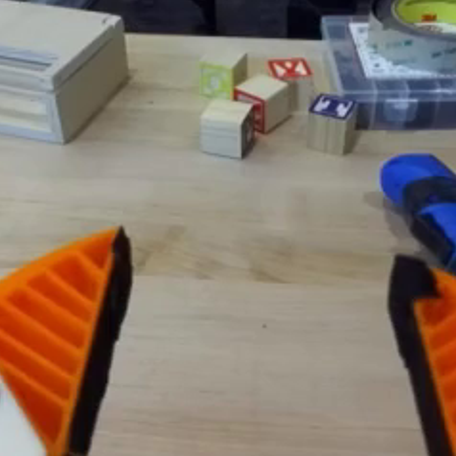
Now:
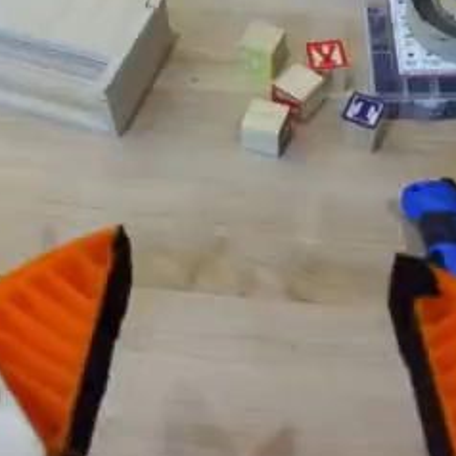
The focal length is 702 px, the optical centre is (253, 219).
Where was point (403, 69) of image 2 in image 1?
[370, 75]
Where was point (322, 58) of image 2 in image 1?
[286, 70]
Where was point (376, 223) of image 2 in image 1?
[353, 212]
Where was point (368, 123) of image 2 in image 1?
[338, 115]
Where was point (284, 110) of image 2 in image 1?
[247, 107]
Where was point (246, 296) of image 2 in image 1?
[205, 278]
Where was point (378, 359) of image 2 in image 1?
[369, 336]
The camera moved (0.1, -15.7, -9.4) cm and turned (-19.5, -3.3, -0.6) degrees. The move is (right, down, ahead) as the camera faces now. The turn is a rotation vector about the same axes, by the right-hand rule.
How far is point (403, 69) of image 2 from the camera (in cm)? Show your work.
Same point in image 1: (370, 75)
Lens distortion: small
With the camera's turn undone = (370, 75) rotated by (19.5, 3.3, 0.6) degrees = (436, -207)
Parallax in y = -207 − 69 = -276 px
Pixels from centre = -207 − 219 = -426 px
Depth = (focal length × move down − pixels from centre × move ahead) / parallax = (702 × (-15.7) − (-426) × (-9.4)) / (-276) = (-11021.4 − 4004.4) / (-276) = -15025.8 / (-276) = 54.4 cm
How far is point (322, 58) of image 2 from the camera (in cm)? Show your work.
Same point in image 1: (286, 70)
Lens distortion: small
With the camera's turn undone = (286, 70) rotated by (19.5, 3.3, 0.6) degrees = (338, -212)
Parallax in y = -212 − 58 = -270 px
Pixels from centre = -212 − 219 = -431 px
Depth = (focal length × move down − pixels from centre × move ahead) / parallax = (702 × (-15.7) − (-431) × (-9.4)) / (-270) = (-11021.4 − 4051.4) / (-270) = -15072.8 / (-270) = 55.8 cm
